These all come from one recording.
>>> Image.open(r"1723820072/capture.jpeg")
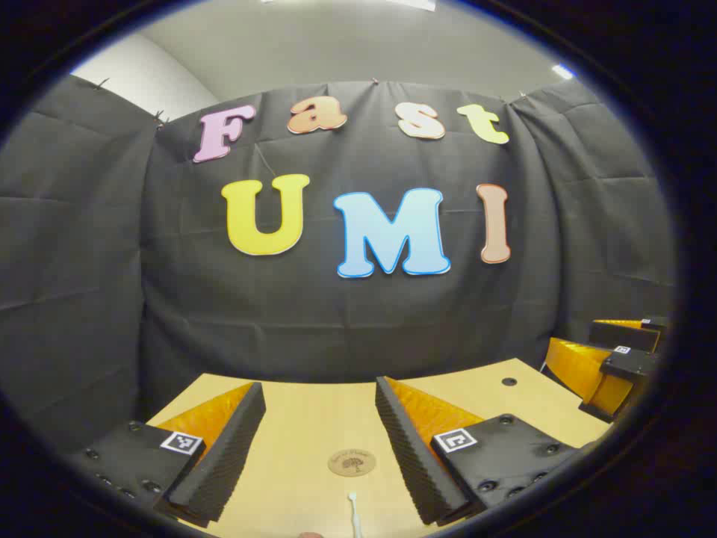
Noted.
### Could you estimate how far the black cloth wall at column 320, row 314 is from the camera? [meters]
0.675

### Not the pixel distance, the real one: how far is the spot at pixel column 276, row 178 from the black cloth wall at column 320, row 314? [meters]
0.487

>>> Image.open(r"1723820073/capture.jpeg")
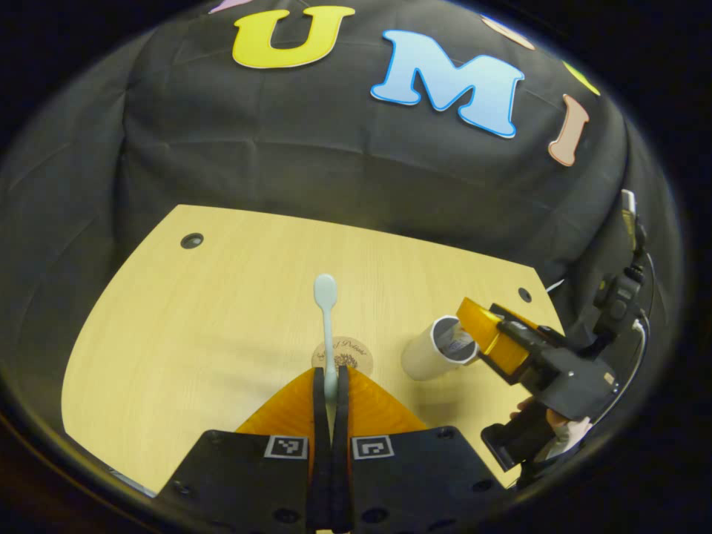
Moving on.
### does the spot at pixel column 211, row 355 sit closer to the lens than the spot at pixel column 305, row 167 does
yes

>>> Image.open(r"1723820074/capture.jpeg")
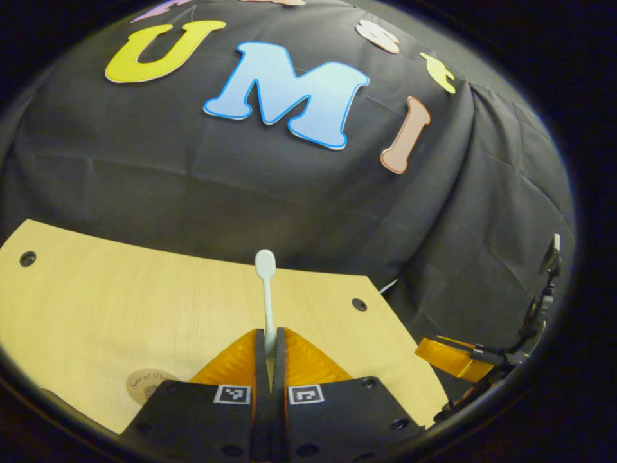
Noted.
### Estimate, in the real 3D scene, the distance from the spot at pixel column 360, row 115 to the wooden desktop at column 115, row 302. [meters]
0.853

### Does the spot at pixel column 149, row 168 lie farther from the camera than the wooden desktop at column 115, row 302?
yes

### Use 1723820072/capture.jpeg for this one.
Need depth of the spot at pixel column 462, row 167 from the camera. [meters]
0.683

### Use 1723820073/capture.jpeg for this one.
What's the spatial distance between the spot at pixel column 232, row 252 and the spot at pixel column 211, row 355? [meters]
0.279

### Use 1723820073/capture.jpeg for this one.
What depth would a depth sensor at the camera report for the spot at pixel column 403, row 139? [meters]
0.549

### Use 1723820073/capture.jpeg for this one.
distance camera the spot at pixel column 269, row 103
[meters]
0.460

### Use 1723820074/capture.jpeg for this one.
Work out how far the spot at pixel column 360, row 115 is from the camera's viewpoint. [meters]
0.548

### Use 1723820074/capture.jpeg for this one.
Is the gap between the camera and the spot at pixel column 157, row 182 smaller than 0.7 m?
yes

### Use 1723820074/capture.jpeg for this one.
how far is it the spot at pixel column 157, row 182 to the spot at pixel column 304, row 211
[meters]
0.463

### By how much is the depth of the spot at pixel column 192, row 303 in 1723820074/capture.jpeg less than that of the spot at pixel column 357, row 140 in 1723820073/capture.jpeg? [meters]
0.197

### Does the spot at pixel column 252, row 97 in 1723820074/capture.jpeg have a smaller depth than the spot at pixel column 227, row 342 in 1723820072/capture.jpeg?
yes

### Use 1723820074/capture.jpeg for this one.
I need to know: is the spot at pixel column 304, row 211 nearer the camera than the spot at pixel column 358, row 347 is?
no

